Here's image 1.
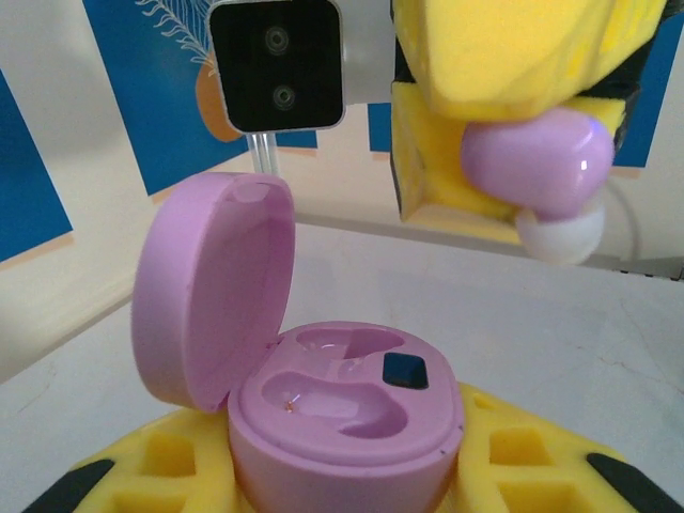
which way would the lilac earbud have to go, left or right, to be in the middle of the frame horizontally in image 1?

left

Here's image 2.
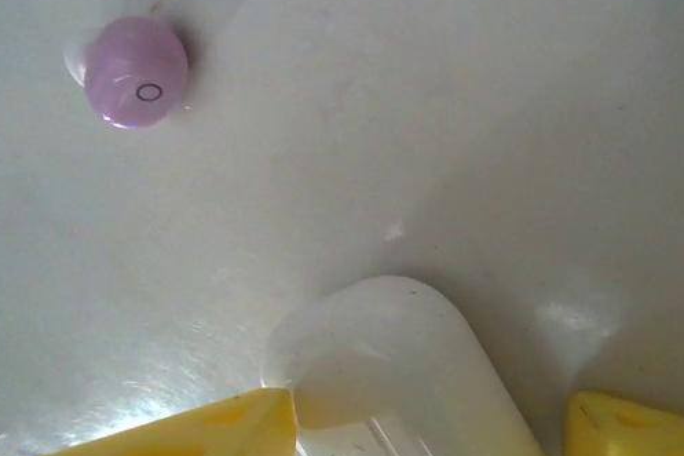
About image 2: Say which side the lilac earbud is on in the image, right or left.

left

